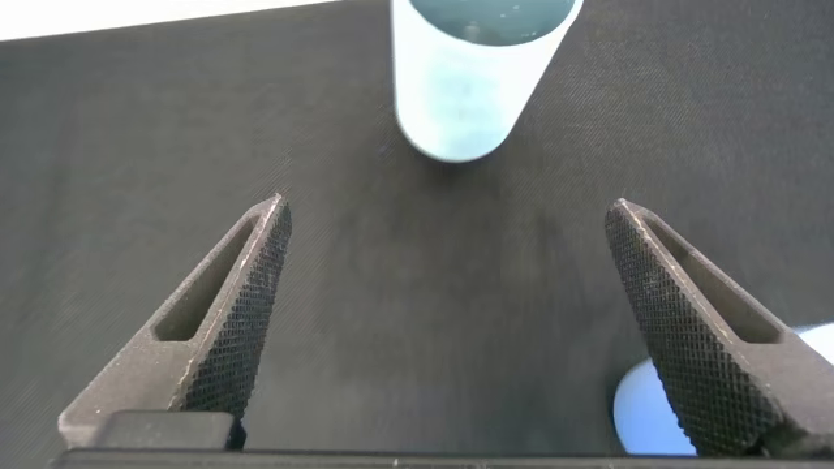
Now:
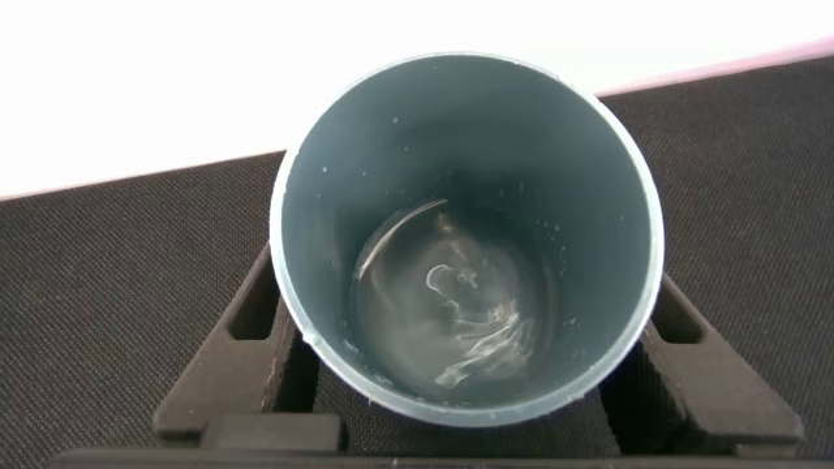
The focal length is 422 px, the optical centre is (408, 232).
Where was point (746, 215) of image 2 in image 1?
[634, 62]
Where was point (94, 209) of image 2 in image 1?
[170, 35]
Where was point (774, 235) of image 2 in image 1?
[651, 75]
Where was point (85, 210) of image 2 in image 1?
[164, 36]
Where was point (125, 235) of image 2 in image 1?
[195, 54]
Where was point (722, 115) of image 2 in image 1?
out of view
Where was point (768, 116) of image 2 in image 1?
out of view
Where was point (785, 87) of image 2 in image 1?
out of view
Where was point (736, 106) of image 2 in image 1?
out of view
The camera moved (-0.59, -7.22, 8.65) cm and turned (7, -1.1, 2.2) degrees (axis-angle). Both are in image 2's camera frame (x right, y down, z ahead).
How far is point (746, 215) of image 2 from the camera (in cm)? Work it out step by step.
Same point in image 1: (634, 62)
Lens distortion: small
Without the rotation = (634, 62) rotated by (-7, 1.1, -2.2) degrees = (629, 110)
Shift in x = 629 - 746 = -117 px
Pixels from centre = 629 - 408 = 221 px
Depth = (focal length × move right - pixels from centre × move ahead) / shift = (422 × (-0.59) - 221 × 8.65) / (-117) = (-248.98 - 1911.65) / (-117) = -2160.63 / (-117) = 18.5 cm
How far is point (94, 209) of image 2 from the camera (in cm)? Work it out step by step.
Same point in image 1: (170, 35)
Lens distortion: small
Without the rotation = (170, 35) rotated by (-7, 1.1, -2.2) degrees = (185, 105)
Shift in y = 105 - 209 = -104 px
Pixels from centre = 105 - 232 = -127 px
Depth = (focal length × move down - pixels from centre × move ahead) / shift = (422 × (-7.22) - (-127) × 8.65) / (-104) = (-3046.84 - (-1098.55)) / (-104) = -1948.29 / (-104) = 18.7 cm
